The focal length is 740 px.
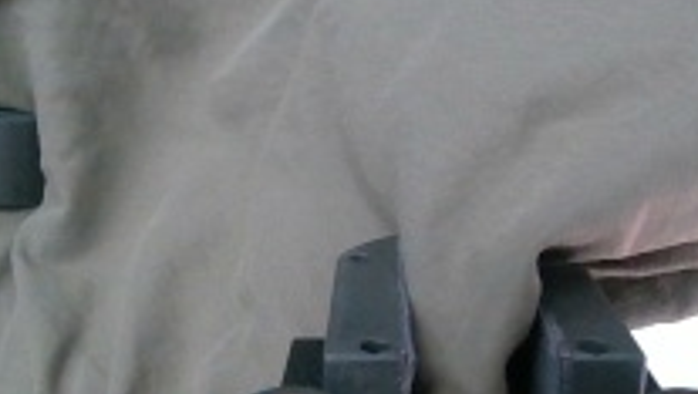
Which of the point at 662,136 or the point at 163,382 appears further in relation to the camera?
the point at 163,382

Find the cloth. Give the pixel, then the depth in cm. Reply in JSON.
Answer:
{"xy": [342, 119], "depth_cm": 12.3}

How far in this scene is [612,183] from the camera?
0.089 meters

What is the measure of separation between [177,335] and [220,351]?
0.045 ft

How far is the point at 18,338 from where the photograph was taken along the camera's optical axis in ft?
0.558

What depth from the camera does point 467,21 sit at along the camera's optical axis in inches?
4.54

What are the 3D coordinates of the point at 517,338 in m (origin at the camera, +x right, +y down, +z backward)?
(0.020, 0.017, -0.085)

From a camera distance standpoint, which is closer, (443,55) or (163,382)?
(443,55)

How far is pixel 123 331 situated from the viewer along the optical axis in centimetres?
15.5

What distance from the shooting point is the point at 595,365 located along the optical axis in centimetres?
7.2

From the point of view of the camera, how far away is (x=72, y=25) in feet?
0.582

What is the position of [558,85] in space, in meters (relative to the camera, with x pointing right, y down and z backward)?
(0.027, -0.014, -0.095)

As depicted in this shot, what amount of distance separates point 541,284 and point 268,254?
0.199 ft

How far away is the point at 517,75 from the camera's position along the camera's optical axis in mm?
98

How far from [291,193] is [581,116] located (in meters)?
0.058

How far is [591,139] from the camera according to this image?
0.091m

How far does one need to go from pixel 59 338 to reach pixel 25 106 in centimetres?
5.9
